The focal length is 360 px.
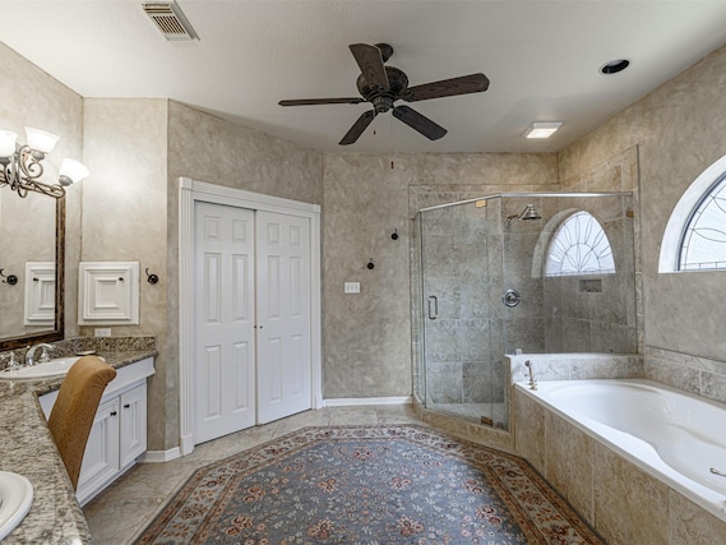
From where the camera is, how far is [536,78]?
2.44 metres

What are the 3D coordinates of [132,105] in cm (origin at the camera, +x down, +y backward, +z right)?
(-125, -268, -172)

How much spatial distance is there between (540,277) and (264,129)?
284 centimetres

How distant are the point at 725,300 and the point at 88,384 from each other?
10.4 ft

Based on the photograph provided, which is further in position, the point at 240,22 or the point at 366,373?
the point at 366,373

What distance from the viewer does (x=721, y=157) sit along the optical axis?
6.73 ft

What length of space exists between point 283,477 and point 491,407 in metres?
1.76

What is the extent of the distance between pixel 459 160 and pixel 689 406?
9.28 feet

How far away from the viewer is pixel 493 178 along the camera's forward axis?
3858 mm

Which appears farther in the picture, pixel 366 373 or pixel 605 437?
pixel 366 373

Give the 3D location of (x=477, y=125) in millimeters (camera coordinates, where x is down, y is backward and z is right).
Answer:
(-1320, -3179, 1038)

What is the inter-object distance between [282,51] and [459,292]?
2519 mm

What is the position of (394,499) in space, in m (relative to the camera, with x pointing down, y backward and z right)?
(1.32, -2.06, 0.19)

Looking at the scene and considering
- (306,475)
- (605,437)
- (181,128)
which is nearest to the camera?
(605,437)

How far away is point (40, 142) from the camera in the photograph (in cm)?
210

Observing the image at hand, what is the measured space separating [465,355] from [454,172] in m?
1.94

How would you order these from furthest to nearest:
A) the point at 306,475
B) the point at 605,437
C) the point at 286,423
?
1. the point at 286,423
2. the point at 306,475
3. the point at 605,437

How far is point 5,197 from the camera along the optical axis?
211 centimetres

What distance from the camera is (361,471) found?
2.38 meters

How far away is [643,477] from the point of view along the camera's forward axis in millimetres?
1488

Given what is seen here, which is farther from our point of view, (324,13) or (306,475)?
(306,475)

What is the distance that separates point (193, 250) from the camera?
9.36ft

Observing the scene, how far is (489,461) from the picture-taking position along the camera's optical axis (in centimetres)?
248
